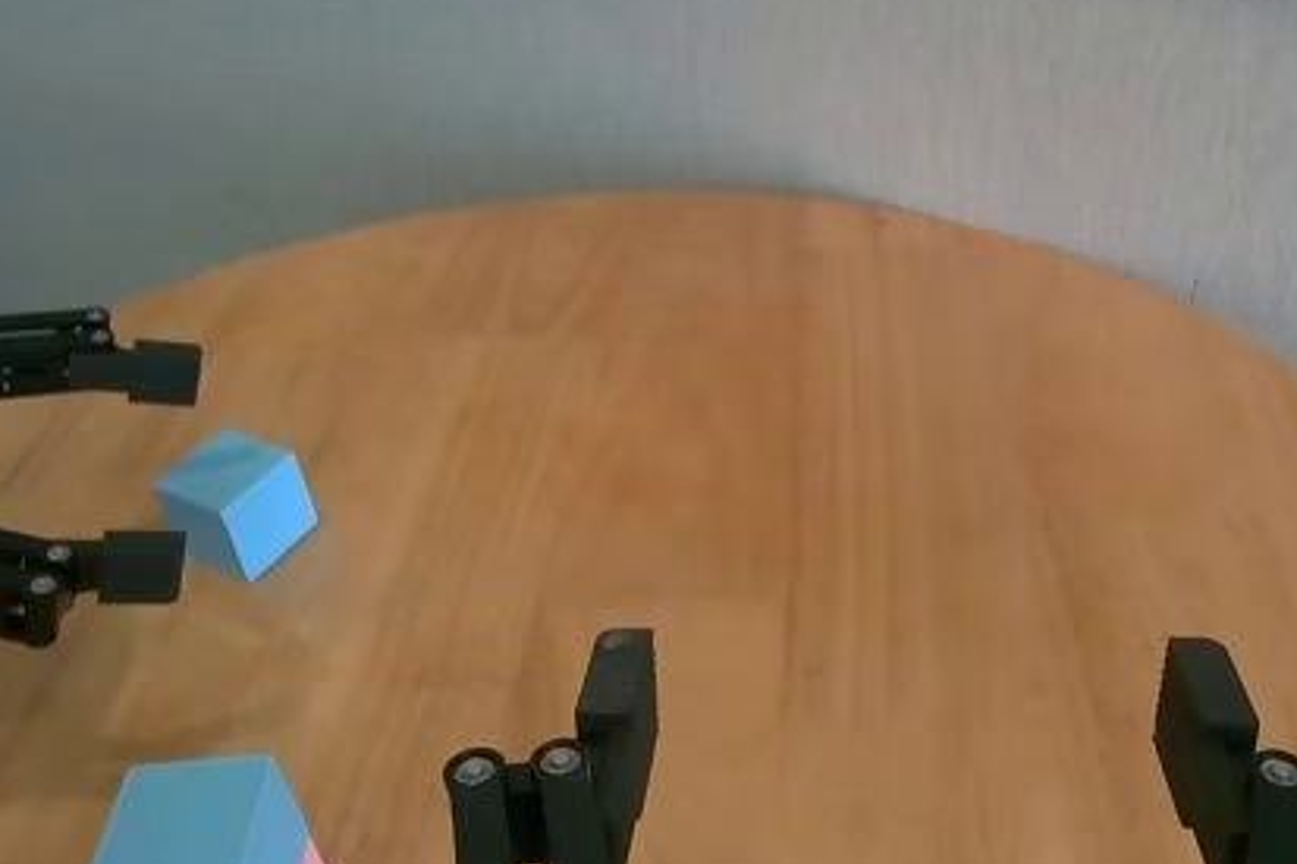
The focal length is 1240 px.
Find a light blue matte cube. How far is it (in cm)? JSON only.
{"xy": [240, 501], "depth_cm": 36.8}
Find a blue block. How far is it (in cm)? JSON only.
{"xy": [199, 862], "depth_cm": 24.2}
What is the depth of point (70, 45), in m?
0.819
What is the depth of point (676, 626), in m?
0.365
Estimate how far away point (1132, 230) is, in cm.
50.4
